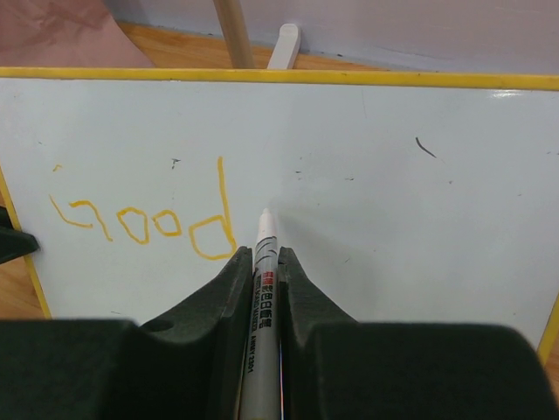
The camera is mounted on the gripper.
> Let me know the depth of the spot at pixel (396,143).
~0.182 m
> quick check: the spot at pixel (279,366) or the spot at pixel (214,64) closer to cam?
the spot at pixel (279,366)
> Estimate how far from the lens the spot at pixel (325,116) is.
~0.185 m
